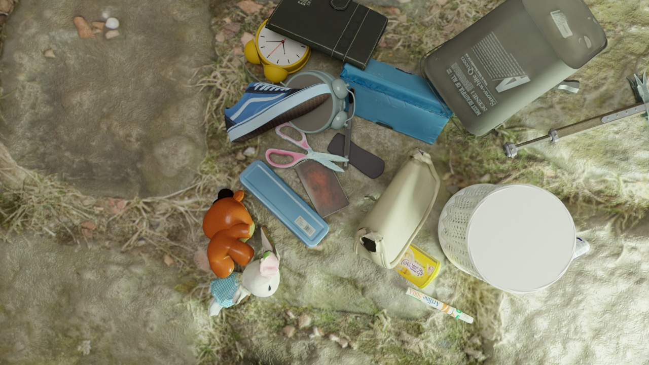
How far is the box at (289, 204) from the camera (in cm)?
94.3
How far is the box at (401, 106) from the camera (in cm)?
94.3
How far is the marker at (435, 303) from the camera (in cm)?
94.7
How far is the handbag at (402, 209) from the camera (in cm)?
84.9
